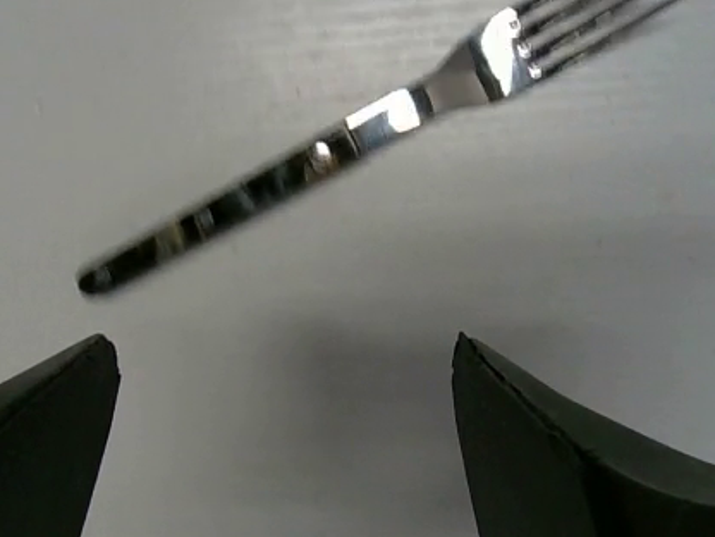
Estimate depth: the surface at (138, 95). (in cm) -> 23.3 cm
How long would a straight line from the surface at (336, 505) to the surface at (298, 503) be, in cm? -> 1.4 cm
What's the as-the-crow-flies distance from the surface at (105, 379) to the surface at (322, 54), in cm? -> 13.3 cm
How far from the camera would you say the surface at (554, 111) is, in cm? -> 21.6 cm
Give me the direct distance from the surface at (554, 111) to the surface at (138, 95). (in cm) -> 14.0 cm
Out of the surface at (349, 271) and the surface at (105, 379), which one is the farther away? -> the surface at (349, 271)
